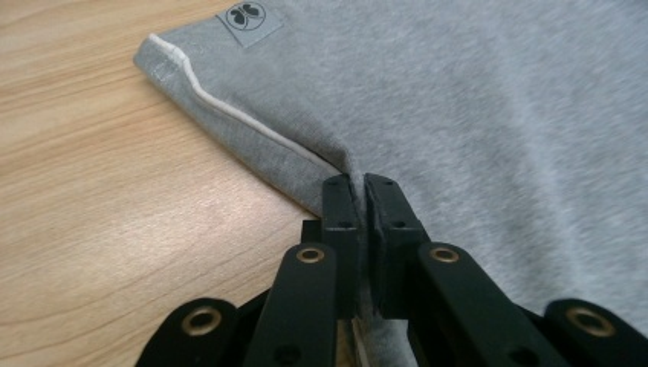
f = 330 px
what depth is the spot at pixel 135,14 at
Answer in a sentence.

It's 6 in away.

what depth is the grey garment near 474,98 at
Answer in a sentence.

It's 5 in away.

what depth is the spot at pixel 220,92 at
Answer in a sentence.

It's 4 in away.

